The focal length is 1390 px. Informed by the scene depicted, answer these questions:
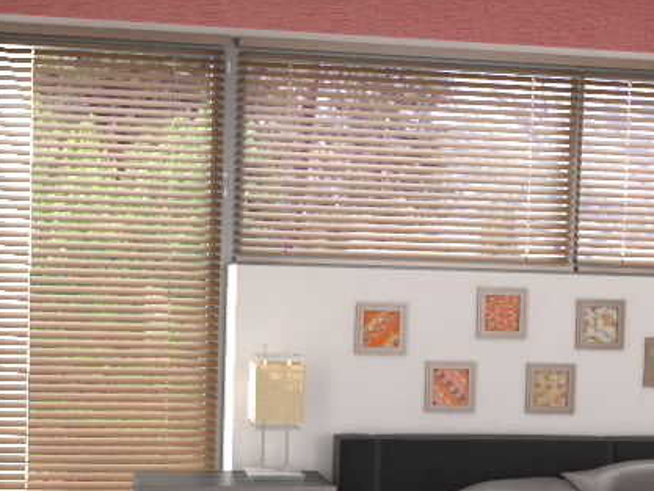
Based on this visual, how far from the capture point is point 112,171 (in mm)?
5484

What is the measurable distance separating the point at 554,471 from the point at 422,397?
0.58m

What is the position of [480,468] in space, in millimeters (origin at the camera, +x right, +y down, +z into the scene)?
(584, 846, 5236)

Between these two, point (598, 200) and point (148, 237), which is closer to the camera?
point (148, 237)

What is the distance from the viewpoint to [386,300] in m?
5.37

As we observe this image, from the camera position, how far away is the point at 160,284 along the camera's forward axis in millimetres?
5486

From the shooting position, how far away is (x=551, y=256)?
585 cm

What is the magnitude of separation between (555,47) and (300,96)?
104cm

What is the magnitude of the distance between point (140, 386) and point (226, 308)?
18.2 inches

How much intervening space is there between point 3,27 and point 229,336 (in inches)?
57.3

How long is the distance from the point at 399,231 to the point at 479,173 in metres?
0.41

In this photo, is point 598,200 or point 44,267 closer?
point 44,267

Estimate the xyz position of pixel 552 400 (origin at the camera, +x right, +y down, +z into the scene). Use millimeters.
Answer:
(895, 616, 5487)

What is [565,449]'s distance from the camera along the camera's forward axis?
5299 mm

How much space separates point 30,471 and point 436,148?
2.09m

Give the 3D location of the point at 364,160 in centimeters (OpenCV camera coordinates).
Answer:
(15, -34, 564)

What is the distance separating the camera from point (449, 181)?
18.7 ft

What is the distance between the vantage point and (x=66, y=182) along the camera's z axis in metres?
5.43

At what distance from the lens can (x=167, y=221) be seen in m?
5.50

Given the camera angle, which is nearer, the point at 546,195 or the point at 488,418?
the point at 488,418

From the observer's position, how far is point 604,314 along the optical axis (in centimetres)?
553
